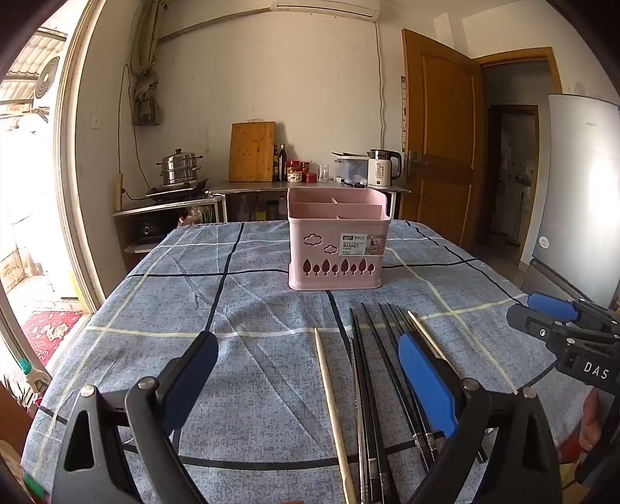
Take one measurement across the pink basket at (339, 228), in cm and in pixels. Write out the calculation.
Real size ≈ 13.8 cm
Edge pixels: (290, 239), (385, 239)
Apparent size = 385 - 290 = 95 px
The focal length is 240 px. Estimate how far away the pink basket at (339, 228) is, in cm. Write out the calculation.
Distance from the camera = focal length · real size / apparent size = 240 · 13.8 / 95 = 34.9 cm
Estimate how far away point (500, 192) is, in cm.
251.7
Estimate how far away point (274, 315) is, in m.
0.299
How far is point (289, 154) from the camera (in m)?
1.585
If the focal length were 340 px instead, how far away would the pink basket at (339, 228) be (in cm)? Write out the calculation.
Distance from the camera = focal length · real size / apparent size = 340 · 13.8 / 95 = 49.4 cm
